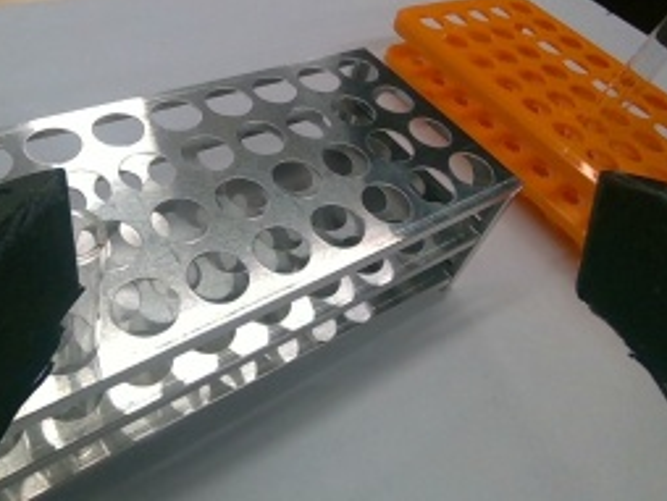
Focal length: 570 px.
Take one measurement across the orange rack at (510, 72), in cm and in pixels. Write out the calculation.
Real span ~ 8.8 cm
Opposite edges: (551, 219), (646, 81)
Span in pixels = sqrt((646 - 551)**2 + (219 - 81)**2) = 168 px
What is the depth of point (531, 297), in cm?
28.3
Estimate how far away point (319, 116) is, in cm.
23.2
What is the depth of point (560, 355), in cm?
26.1
